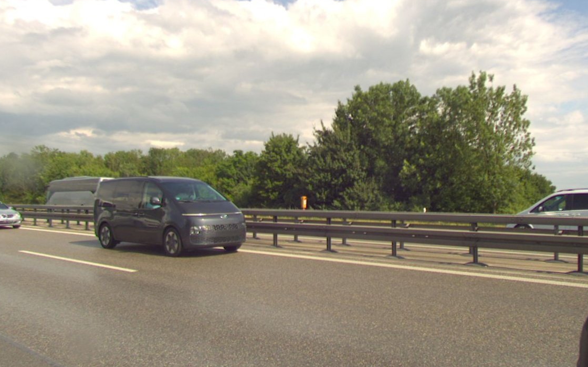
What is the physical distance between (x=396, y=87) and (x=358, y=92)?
3.84 metres

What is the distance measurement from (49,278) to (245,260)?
13.3 ft

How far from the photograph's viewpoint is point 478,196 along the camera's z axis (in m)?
40.5

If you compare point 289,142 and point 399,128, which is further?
point 289,142

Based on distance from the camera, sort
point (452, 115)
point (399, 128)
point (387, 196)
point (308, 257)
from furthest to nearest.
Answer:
point (387, 196)
point (399, 128)
point (452, 115)
point (308, 257)

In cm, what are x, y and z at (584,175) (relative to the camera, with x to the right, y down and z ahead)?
(149, -4, 264)

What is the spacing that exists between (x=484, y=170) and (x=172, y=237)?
29641 mm

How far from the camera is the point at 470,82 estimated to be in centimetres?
3861

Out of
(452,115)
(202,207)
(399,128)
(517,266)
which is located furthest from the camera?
(399,128)

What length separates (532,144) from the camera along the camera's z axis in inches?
1490

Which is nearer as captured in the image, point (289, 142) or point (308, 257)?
point (308, 257)

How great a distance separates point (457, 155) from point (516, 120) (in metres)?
5.87

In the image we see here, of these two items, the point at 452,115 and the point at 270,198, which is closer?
the point at 452,115

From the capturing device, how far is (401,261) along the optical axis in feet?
38.0

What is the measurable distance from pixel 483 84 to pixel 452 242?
100 feet

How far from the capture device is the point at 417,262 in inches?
442

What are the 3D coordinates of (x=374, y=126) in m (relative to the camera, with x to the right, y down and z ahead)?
(7.16, -4.91, 45.99)

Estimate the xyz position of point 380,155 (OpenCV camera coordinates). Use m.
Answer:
(7.36, -2.30, 44.13)

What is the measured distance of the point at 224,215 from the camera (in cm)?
1327

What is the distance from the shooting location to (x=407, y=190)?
42879 mm

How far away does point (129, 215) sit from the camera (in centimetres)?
1363

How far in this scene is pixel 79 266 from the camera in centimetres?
1126

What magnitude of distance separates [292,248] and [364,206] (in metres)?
27.6
